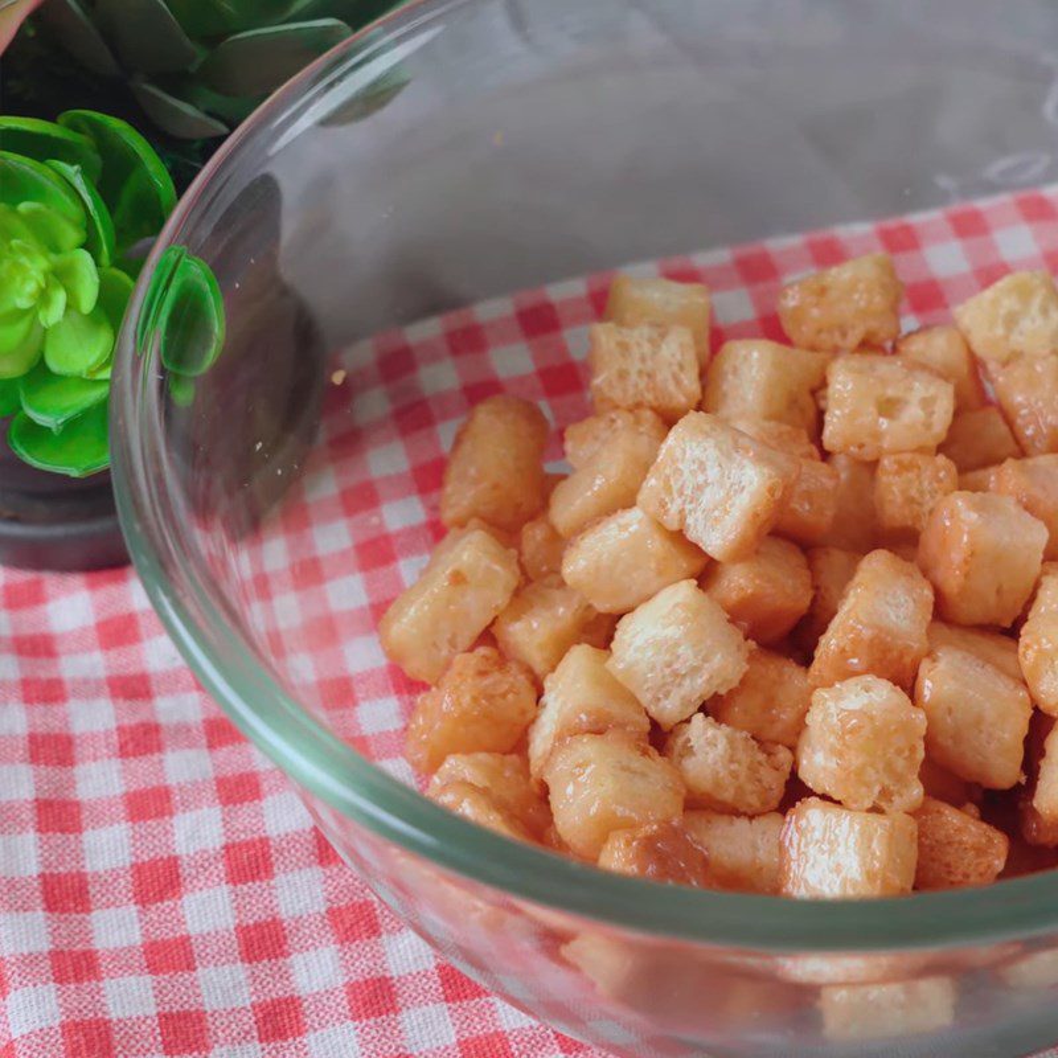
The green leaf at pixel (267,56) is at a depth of forty-one centimetres.
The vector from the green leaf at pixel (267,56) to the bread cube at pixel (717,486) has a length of eleven centimetres.
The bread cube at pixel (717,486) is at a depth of thirty-eight centimetres.
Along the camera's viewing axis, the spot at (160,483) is thirty-five centimetres out.
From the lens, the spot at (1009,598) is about thirty-nine centimetres away.
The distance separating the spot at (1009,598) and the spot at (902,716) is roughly four centimetres.
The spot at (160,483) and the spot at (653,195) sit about fourteen centimetres from each other.
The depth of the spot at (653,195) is forty-six centimetres.
